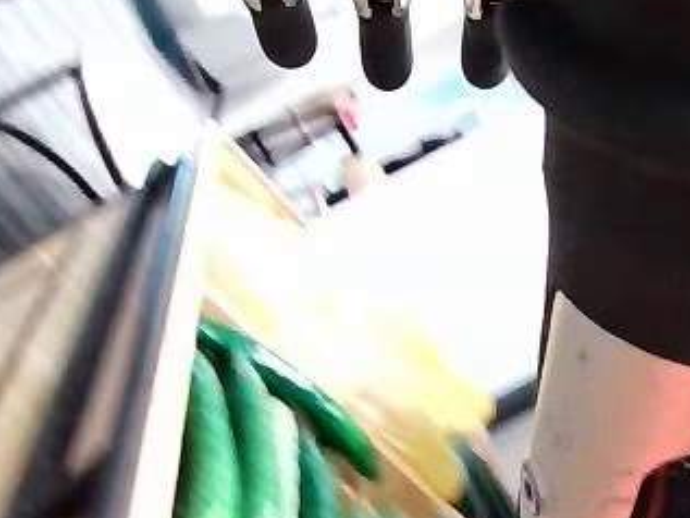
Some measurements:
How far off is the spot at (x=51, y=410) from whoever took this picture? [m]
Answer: 0.390 m or so.
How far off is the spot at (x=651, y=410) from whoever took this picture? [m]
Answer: 0.087 m or so.
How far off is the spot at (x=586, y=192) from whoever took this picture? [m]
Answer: 0.076 m or so.
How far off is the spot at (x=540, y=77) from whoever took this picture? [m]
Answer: 0.074 m or so.
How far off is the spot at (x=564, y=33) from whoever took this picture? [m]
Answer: 0.070 m or so.
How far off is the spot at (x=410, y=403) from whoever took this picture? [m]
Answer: 0.744 m or so.
